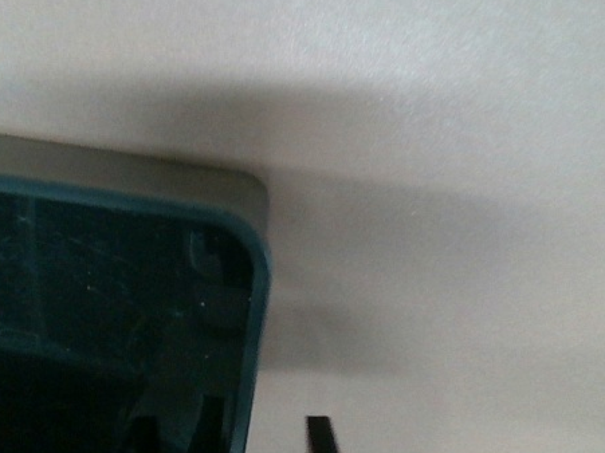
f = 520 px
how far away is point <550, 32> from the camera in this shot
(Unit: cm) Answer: Roughly 18.3 cm.
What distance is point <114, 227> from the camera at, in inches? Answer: Roughly 7.5 in.
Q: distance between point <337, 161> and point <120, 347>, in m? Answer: Roughly 0.115 m.
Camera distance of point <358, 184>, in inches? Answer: Roughly 7.8 in.
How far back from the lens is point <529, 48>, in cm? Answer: Roughly 18.5 cm.
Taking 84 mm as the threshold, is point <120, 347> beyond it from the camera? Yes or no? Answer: Yes.
